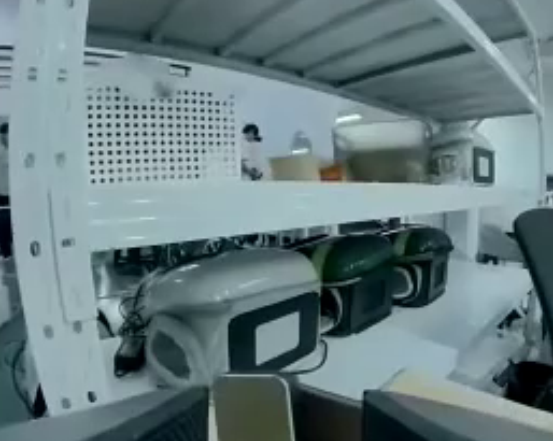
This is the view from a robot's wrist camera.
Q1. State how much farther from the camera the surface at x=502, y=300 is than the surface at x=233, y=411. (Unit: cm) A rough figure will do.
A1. 90 cm

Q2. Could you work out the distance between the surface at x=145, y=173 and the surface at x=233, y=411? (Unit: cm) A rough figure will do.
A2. 52 cm

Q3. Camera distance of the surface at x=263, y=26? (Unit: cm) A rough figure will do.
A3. 77 cm

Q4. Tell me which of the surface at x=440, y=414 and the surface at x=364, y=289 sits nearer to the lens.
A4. the surface at x=440, y=414

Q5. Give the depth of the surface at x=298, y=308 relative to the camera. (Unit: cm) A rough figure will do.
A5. 63 cm

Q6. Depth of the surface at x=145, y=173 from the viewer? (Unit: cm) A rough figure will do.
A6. 58 cm

